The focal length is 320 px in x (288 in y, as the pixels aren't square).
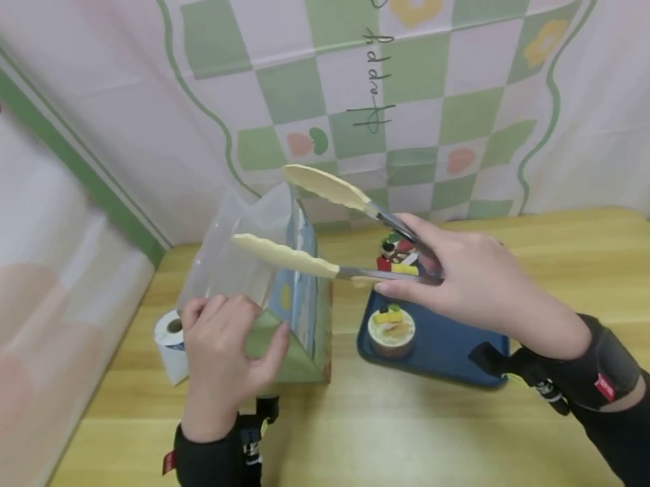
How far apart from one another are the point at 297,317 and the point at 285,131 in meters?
0.33

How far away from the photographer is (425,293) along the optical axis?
258 millimetres

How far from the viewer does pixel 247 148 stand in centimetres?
53.9

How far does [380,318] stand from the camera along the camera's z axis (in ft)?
1.55

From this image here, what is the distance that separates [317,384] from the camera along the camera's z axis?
1.618 ft

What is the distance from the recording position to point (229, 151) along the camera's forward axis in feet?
1.79

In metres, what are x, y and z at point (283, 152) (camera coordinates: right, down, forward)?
(-0.068, -0.168, 0.541)

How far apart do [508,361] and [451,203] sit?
0.43 meters

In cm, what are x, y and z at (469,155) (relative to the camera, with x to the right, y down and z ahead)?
(24.6, -16.6, 54.6)

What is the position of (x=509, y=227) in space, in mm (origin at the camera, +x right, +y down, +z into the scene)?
(371, -36, 646)

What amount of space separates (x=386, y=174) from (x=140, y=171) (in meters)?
0.45

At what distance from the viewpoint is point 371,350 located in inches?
20.00

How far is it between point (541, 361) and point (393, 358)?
0.27 m

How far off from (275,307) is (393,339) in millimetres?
217

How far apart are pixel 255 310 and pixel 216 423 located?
4.50 inches

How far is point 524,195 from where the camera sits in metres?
0.62

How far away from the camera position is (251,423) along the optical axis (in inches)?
12.50

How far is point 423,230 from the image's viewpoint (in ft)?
0.92
